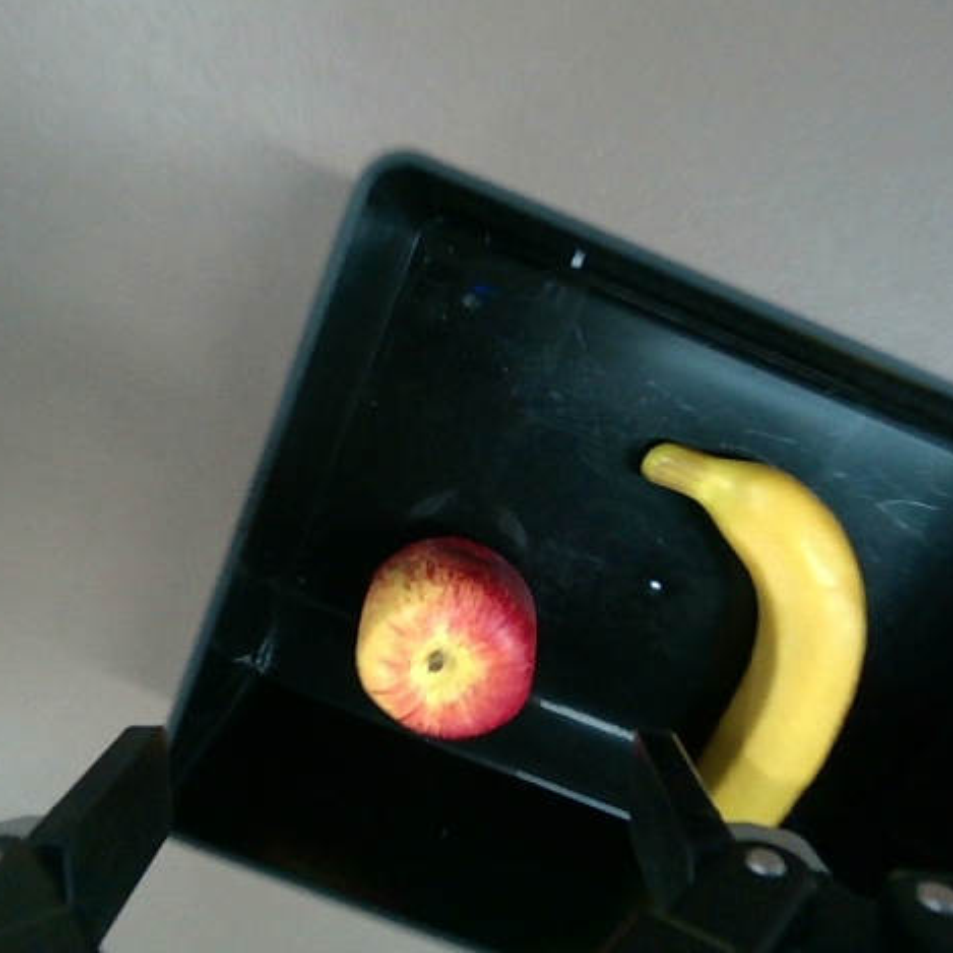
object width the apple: 0.065 m
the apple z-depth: 0.283 m
